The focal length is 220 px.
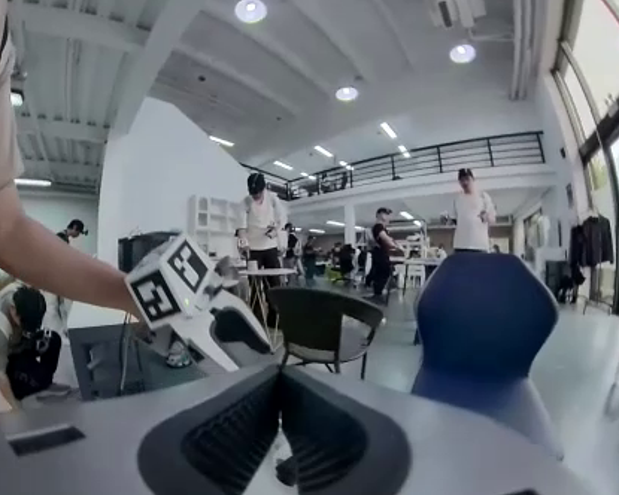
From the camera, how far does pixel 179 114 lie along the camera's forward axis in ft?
11.450

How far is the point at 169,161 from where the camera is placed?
3318 millimetres

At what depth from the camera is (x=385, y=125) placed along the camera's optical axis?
6.277 m

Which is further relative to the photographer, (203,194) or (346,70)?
(346,70)

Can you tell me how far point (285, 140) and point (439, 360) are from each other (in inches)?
318.28

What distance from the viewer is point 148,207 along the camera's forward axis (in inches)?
117.03

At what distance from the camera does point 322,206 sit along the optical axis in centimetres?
663.5

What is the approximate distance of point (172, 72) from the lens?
4.460 m

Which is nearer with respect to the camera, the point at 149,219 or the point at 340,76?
the point at 149,219

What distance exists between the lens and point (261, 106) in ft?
21.562

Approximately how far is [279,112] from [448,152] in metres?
5.336

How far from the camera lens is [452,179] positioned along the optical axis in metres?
4.801

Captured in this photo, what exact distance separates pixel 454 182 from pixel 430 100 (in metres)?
2.490

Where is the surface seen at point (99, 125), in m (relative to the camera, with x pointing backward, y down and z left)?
(-2.140, -1.747, 2.875)

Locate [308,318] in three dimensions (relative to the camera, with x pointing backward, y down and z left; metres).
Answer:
(-0.887, 0.287, 0.003)

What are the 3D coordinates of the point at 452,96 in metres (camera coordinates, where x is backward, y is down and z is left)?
(-4.879, -3.983, -3.860)

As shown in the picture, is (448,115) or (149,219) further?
(448,115)

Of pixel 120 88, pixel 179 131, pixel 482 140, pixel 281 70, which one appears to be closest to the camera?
pixel 120 88

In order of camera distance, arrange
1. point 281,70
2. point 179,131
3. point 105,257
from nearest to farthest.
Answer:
point 105,257, point 179,131, point 281,70

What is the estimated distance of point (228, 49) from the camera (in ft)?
14.146

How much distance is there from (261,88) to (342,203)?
4.149 metres

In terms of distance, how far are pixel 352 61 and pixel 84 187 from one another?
742.1 cm

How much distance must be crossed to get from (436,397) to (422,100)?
23.408ft
